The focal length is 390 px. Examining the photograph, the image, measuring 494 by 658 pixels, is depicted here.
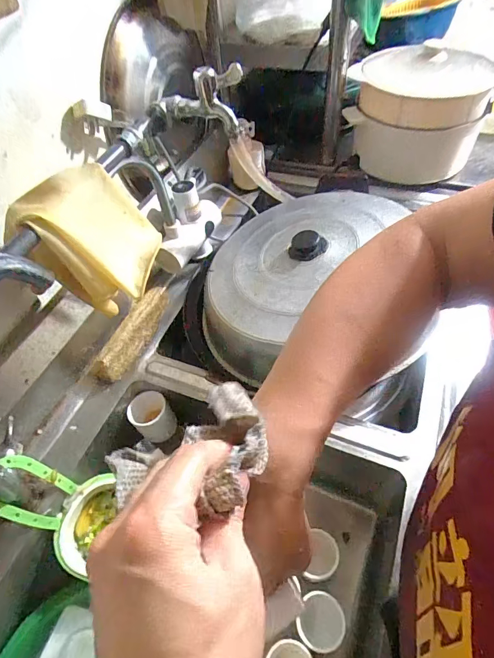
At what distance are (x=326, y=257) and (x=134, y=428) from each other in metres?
0.39

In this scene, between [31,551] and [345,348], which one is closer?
[345,348]

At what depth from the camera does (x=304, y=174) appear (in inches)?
34.80

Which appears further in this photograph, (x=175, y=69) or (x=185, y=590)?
(x=175, y=69)

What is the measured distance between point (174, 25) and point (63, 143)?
32.4 cm

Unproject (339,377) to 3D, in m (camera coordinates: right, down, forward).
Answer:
(0.058, 0.030, 0.243)

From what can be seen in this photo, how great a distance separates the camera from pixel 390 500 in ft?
2.00

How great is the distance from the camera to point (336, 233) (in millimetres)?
567

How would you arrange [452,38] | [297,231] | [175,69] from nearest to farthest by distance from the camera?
[297,231] → [175,69] → [452,38]

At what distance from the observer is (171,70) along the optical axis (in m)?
0.69

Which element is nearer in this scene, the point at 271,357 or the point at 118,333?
the point at 271,357

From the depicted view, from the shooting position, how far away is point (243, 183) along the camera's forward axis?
90.7 centimetres

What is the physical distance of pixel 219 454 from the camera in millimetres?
196

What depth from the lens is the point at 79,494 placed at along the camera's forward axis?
21.04 inches

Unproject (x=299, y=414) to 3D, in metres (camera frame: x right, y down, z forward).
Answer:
(0.032, 0.052, 0.236)

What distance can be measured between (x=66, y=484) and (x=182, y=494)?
1.389 feet

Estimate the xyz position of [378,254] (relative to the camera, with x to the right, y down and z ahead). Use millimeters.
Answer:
(93, -53, 276)

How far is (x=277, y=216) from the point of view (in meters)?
0.66

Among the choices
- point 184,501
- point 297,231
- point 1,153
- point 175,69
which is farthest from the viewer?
point 175,69

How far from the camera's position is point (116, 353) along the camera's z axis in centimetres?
57.9

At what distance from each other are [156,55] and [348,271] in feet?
2.08

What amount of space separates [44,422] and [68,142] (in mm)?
413

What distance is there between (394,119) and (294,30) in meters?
0.25
